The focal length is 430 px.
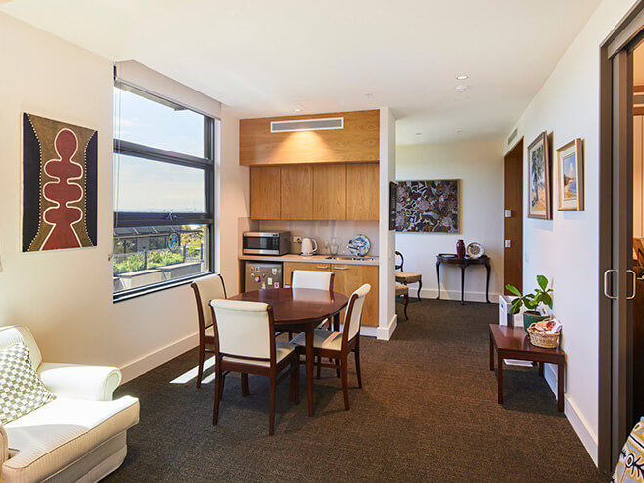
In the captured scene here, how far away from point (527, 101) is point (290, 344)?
3.51 metres

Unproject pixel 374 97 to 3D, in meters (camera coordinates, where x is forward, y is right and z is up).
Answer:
(4.37, 0.53, 1.47)

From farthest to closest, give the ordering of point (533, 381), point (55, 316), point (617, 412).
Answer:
point (533, 381) > point (55, 316) > point (617, 412)

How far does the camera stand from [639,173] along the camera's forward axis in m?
3.43

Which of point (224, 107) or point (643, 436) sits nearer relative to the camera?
point (643, 436)

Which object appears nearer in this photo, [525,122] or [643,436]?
[643,436]

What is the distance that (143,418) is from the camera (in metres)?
2.89

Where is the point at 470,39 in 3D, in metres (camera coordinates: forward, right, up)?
(2.92, 1.01, 1.37)

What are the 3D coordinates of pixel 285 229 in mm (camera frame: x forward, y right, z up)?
(5817, -496, 162)

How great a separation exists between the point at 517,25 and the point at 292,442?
2947mm

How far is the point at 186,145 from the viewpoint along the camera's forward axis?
448 centimetres

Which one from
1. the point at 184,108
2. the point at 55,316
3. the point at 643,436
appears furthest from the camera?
the point at 184,108

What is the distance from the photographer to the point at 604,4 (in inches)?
92.8

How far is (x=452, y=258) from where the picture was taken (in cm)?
683

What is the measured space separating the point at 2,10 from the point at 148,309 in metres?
2.42

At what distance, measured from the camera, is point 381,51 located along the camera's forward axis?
10.3ft

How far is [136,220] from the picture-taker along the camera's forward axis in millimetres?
3815

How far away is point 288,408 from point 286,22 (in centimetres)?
260

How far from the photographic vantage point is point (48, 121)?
9.11 feet

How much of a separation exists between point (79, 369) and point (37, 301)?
0.64 meters

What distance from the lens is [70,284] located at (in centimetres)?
301

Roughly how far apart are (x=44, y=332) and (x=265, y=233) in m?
2.81

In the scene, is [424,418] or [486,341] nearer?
[424,418]
